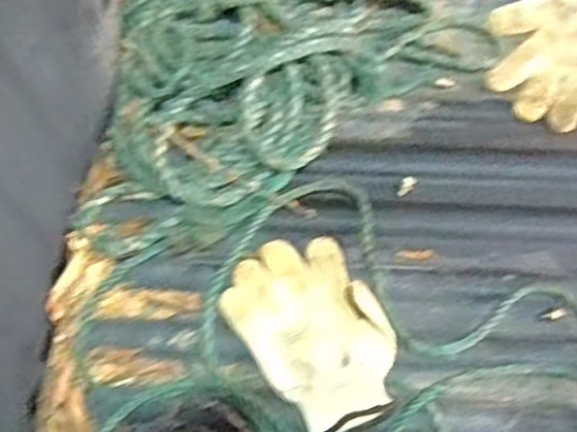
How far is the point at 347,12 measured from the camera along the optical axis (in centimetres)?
87.3

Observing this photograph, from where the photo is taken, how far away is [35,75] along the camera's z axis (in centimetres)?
60.1

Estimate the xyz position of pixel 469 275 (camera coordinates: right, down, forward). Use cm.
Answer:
(19.4, 6.5, 74.3)

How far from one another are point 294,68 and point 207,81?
99mm

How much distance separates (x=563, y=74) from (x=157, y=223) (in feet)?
1.65

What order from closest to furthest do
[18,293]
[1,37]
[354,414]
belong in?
1. [1,37]
2. [18,293]
3. [354,414]

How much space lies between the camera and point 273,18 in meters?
0.83

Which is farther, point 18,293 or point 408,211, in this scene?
point 408,211

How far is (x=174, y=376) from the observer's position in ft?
2.34

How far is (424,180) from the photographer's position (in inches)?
30.99

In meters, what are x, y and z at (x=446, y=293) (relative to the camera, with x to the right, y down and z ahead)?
(0.168, 0.083, 0.733)

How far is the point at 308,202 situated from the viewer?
2.525 feet

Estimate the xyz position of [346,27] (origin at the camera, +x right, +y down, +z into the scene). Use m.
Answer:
(0.067, -0.215, 0.827)

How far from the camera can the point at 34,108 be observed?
60.0cm

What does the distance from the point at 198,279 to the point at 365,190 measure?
208 millimetres

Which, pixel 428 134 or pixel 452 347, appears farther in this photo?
pixel 428 134

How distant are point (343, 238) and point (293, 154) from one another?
11.3cm

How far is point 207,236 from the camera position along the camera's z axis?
76.0 centimetres

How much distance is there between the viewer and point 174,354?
0.72m

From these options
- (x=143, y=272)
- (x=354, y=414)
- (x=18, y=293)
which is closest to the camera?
(x=18, y=293)

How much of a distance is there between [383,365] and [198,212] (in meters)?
0.26

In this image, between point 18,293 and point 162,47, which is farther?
point 162,47

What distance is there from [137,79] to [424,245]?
376 millimetres
